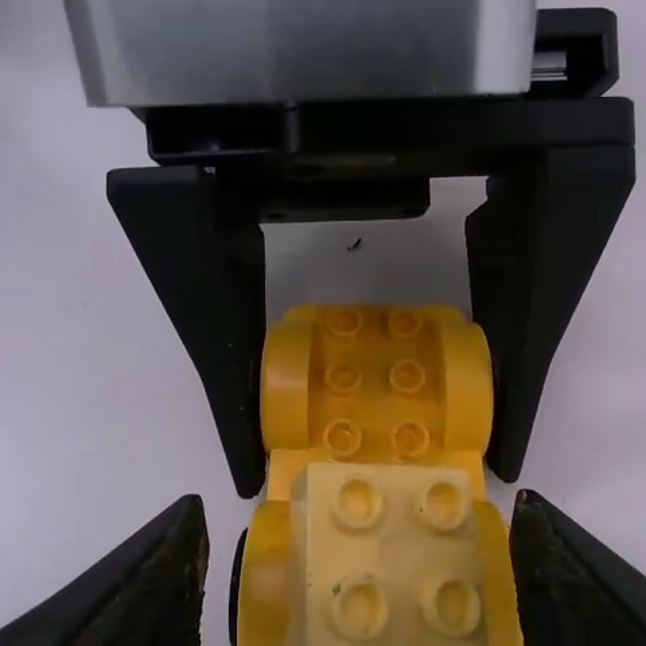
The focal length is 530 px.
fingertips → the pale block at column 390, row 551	0.8 cm
